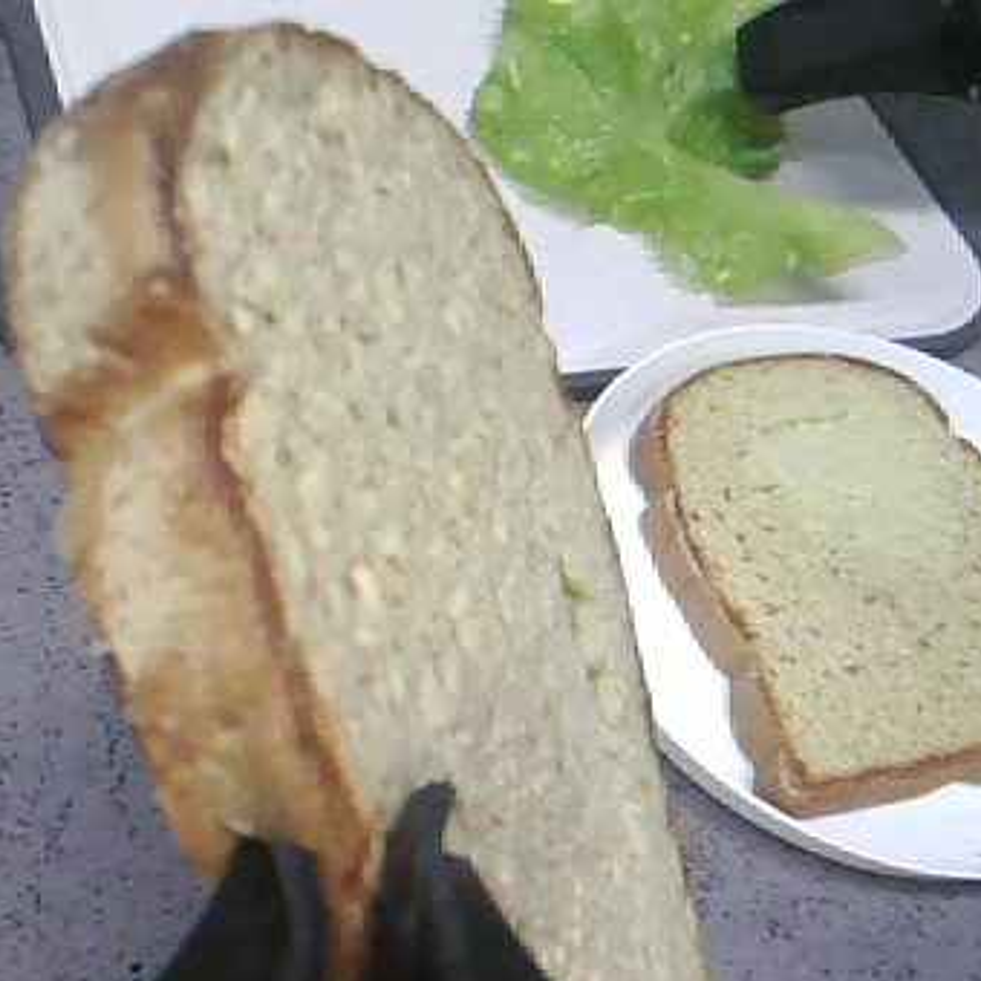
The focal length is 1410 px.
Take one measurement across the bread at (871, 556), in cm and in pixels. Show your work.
Real size ~ 13.8 cm
Opposite edges: (785, 356), (968, 780)
Apparent size = sqrt((968 - 785)**2 + (780 - 356)**2) = 462 px
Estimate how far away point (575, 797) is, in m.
0.17
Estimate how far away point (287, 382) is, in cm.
12.4
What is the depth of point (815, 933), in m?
0.35
